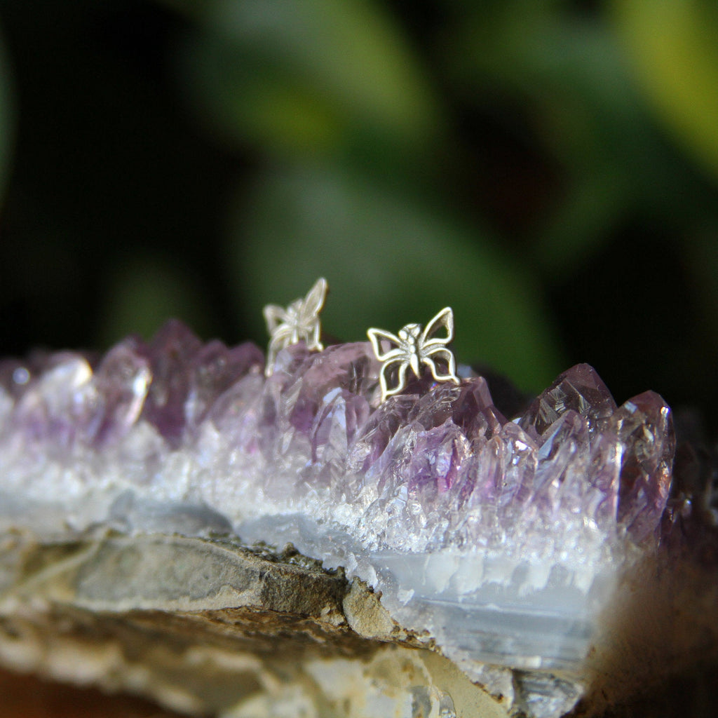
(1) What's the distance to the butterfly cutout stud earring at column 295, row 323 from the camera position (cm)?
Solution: Depth: 11 cm.
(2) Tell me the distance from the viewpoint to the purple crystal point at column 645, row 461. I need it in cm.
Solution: That's 9 cm.
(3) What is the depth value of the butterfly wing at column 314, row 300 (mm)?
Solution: I'd say 110 mm.
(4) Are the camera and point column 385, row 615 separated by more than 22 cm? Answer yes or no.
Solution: No.
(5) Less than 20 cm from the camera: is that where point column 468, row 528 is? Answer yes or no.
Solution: Yes.
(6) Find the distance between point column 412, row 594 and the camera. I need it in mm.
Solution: The depth is 96 mm.
